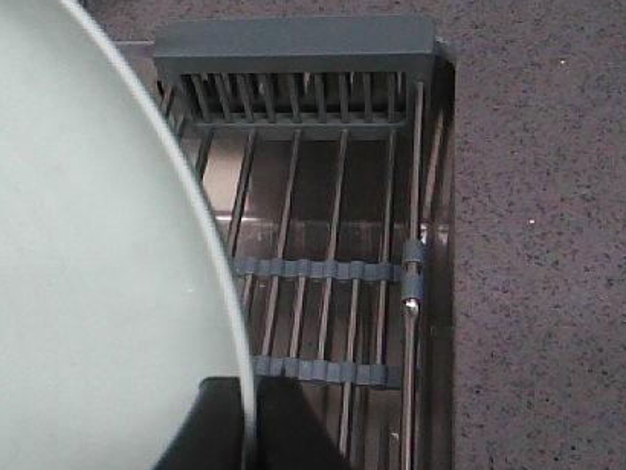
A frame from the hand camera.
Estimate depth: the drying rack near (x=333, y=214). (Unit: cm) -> 51.1 cm
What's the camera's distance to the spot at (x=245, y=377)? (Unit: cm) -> 11.2 cm
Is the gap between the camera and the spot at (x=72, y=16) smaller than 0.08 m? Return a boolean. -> false
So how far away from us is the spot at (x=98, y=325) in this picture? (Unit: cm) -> 13.8 cm
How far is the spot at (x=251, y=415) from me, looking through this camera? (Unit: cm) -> 10.3 cm
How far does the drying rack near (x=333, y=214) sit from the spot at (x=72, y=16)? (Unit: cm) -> 39.1 cm
